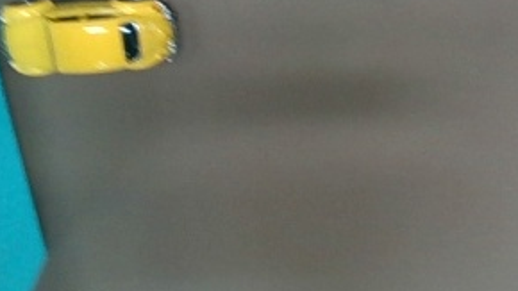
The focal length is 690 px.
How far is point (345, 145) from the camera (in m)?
0.500
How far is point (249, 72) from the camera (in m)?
0.477
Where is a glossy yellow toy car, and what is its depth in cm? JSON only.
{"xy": [77, 34], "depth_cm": 42.9}
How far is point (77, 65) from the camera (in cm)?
43.6
